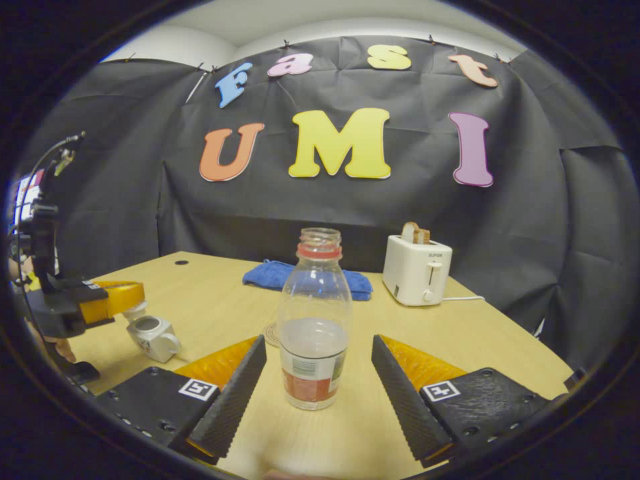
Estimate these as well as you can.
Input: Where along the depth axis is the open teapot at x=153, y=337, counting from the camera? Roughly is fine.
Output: 18 centimeters
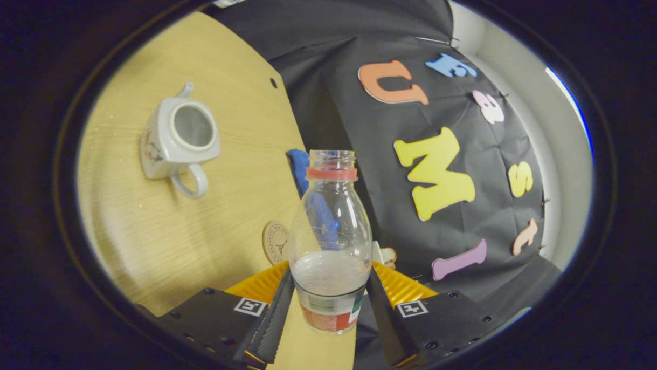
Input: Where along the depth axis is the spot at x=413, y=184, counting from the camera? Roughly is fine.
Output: 59 centimeters
